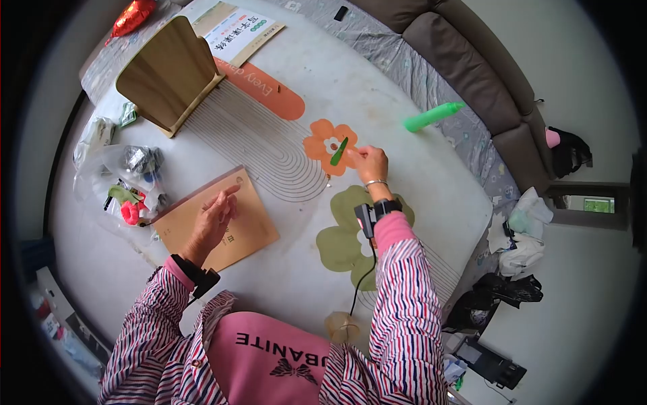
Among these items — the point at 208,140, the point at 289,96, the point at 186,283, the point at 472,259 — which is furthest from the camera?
the point at 472,259

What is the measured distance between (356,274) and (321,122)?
38.6cm

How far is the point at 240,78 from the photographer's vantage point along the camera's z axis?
0.406 meters

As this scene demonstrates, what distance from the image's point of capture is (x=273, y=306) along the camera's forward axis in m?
0.456

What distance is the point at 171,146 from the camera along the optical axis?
37.0 cm

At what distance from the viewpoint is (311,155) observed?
0.466 metres

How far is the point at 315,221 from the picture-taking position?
479mm

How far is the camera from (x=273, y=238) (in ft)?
1.501

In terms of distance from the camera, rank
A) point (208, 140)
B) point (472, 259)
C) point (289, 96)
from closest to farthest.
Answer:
point (208, 140) → point (289, 96) → point (472, 259)

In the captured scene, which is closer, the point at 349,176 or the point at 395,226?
the point at 395,226

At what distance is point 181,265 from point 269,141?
0.322m

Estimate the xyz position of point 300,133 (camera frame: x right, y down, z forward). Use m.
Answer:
(-0.073, -0.158, 0.456)

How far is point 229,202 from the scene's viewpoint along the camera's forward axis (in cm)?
37.5

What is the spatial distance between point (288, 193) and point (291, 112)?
0.619 ft

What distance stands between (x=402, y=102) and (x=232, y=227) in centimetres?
56.2

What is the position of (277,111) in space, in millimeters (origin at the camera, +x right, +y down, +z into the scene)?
(-126, -210, 439)

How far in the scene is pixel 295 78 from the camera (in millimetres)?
445

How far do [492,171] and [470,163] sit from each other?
31.6 centimetres

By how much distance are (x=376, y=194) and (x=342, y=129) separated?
197mm

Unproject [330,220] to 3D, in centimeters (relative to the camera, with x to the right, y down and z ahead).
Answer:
(-0.4, 4.3, 48.4)

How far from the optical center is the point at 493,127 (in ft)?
3.475

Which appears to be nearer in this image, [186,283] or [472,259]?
[186,283]
